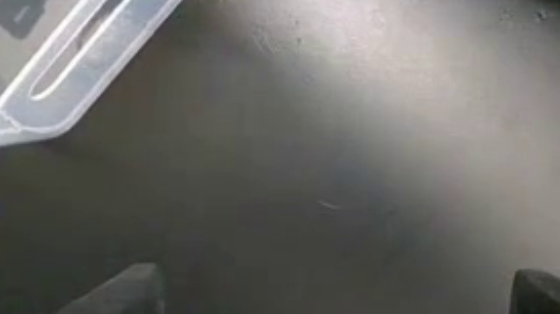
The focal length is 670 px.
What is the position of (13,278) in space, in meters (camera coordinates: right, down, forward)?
(-0.120, 0.054, 0.293)

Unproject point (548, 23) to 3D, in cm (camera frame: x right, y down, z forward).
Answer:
(11.0, -5.4, 27.4)

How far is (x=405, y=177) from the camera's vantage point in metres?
0.278

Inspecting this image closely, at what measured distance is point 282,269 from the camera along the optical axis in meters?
0.282

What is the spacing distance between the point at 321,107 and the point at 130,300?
0.647 ft

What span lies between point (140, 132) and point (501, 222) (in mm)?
158

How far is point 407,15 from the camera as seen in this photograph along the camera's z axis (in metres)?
0.280

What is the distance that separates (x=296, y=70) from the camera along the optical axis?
28.3 centimetres

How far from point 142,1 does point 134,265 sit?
4.52 inches

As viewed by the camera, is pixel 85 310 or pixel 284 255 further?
pixel 284 255

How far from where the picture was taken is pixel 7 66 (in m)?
0.295

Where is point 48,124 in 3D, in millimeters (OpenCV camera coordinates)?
(-100, -14, 286)

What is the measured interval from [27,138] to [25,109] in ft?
0.051

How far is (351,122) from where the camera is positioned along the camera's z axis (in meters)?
0.280

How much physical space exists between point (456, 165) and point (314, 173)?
5.9cm

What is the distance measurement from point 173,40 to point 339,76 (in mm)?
74

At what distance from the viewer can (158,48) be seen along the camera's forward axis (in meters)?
0.289

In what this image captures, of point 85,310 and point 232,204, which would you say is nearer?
point 85,310

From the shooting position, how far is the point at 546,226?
0.890ft

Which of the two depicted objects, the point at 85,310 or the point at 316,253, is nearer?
the point at 85,310

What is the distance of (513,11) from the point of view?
0.275 m
